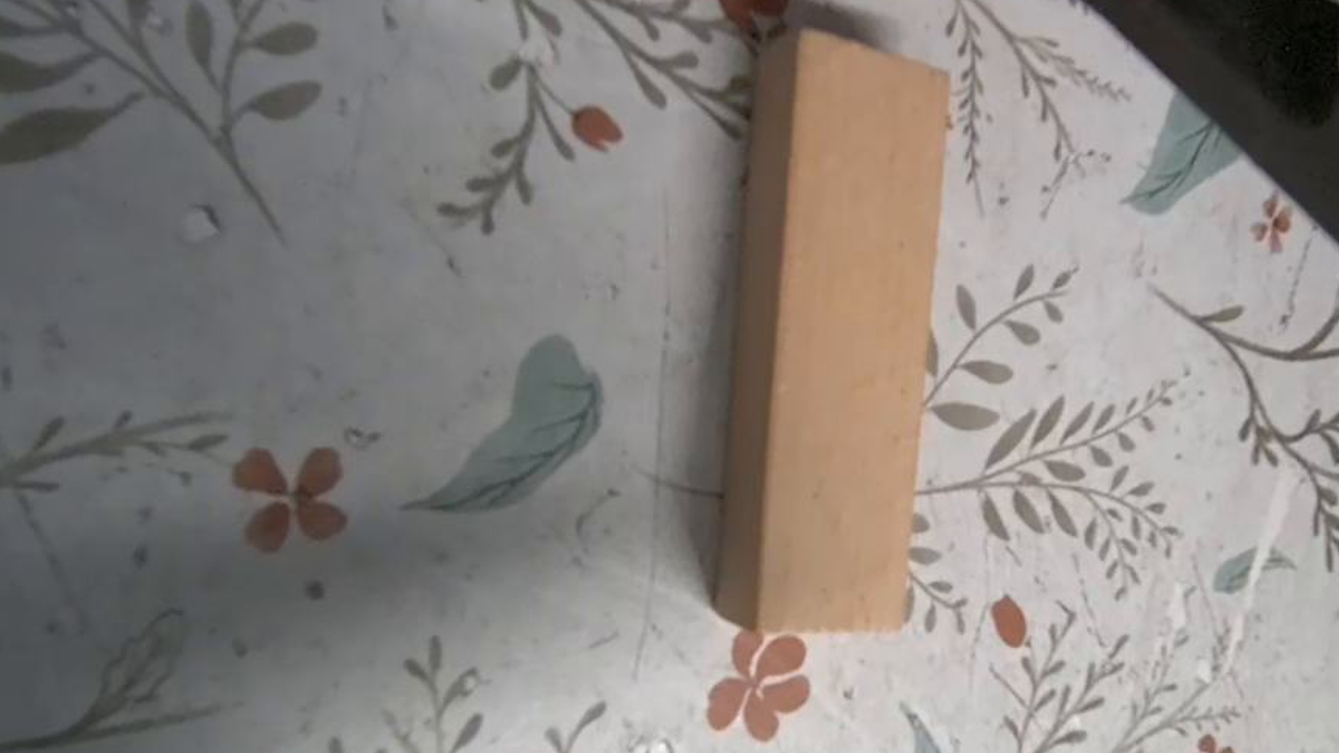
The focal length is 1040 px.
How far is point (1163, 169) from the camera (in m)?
0.186
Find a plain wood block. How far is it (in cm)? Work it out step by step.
Position in the image: (830, 329)
Opposite edges: (731, 325), (931, 341)
Apparent span = √((931 - 731)² + (341 - 325)²) = 201 px
Physical span ≈ 2.8 cm
Depth = focal length × physical span / apparent span = 1040 × 2.8 / 201 = 14.5 cm
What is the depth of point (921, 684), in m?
0.170
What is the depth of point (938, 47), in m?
0.161
